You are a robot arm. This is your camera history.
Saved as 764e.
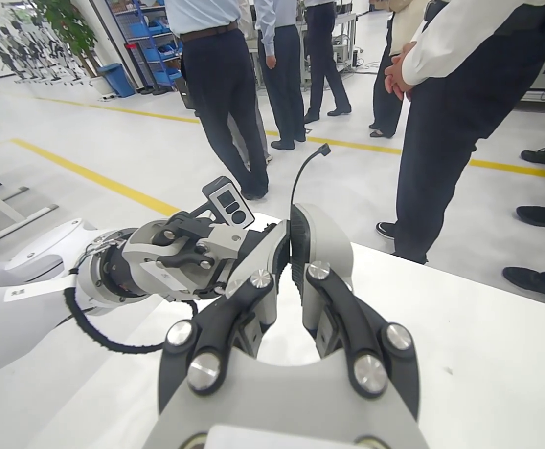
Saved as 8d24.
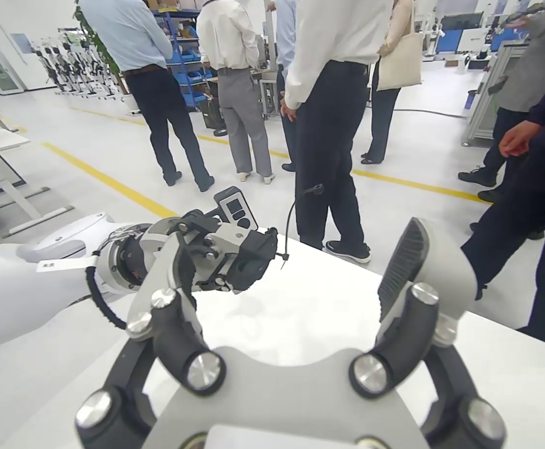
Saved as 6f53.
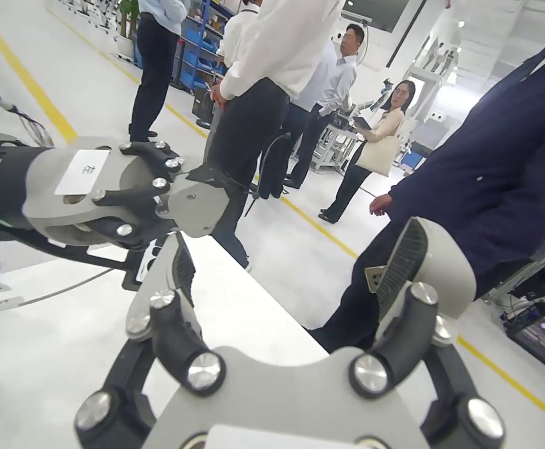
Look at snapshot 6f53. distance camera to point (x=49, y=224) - 0.136 m
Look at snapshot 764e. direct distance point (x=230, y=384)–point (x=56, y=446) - 0.514 m
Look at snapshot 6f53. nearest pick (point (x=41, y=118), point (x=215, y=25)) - point (x=41, y=118)
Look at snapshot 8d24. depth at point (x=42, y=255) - 0.248 m
